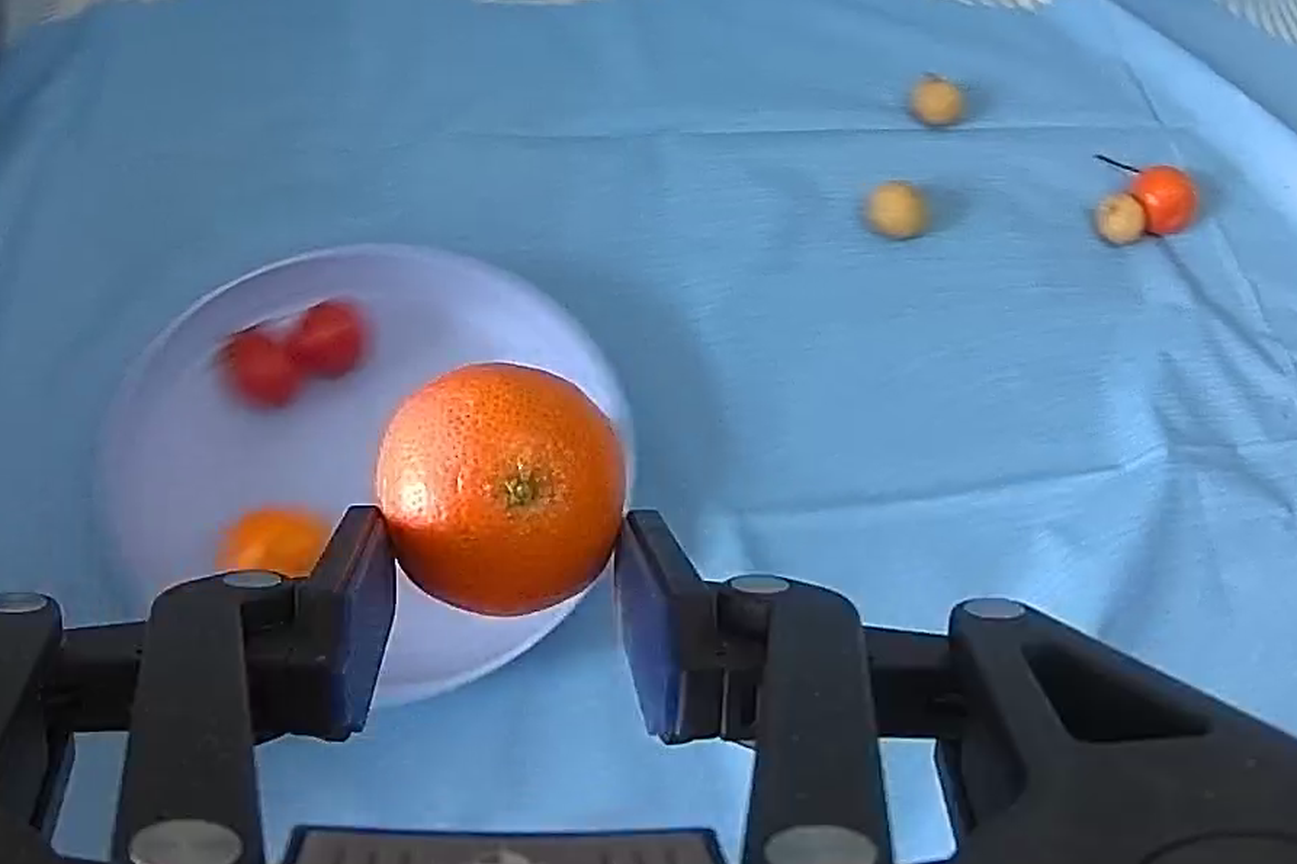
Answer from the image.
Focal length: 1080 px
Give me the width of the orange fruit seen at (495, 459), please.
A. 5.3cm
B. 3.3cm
B. 3.3cm
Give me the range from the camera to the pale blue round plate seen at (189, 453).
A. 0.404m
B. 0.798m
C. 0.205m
A. 0.404m
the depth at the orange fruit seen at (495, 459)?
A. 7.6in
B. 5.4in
B. 5.4in
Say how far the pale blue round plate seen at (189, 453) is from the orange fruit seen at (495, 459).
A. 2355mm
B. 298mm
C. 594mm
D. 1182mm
B. 298mm
